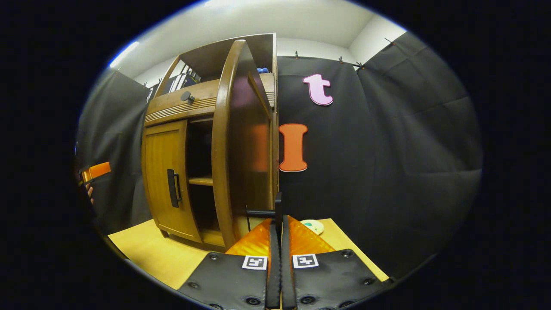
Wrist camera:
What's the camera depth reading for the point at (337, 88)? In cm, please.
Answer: 66.1
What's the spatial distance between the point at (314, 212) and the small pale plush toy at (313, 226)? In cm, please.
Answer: 15.2
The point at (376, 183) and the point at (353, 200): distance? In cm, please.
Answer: 17.1
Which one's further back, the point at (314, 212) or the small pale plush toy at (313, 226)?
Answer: point at (314, 212)
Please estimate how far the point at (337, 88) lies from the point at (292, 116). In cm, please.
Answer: 36.7
